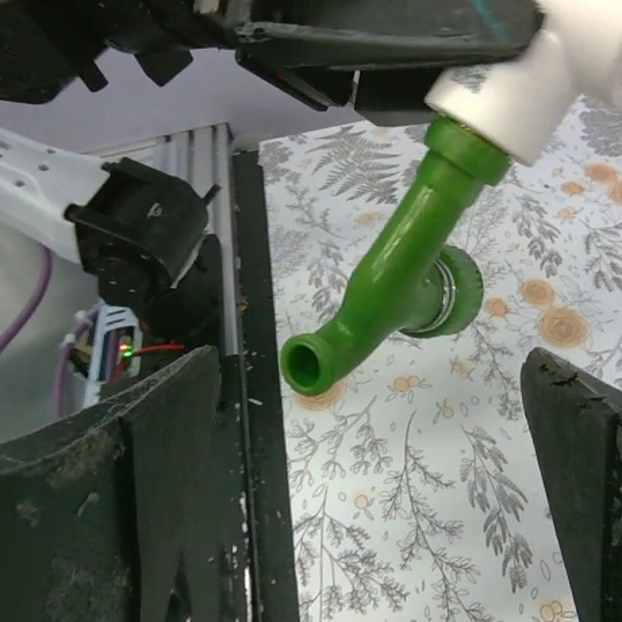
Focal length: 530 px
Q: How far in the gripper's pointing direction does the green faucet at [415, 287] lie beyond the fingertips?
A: 2.6 cm
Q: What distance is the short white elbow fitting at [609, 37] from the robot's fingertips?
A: 10.1 cm
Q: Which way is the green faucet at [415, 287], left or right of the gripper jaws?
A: right
